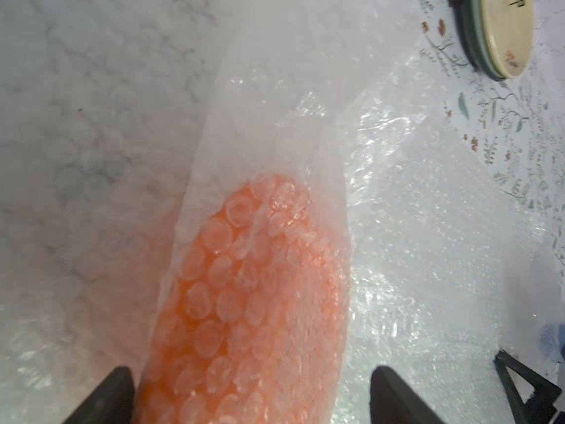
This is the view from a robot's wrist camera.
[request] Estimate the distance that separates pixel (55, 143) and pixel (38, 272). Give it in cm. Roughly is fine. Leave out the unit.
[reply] 5
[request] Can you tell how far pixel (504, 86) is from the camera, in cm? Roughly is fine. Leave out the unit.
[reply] 38
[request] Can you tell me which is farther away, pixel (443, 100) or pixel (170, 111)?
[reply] pixel (443, 100)
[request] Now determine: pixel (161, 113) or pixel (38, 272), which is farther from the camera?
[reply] pixel (161, 113)
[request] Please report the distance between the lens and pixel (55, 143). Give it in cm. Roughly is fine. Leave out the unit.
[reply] 12
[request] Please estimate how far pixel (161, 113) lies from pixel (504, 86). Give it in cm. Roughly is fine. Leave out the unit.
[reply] 40
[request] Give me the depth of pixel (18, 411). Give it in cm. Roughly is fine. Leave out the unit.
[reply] 12
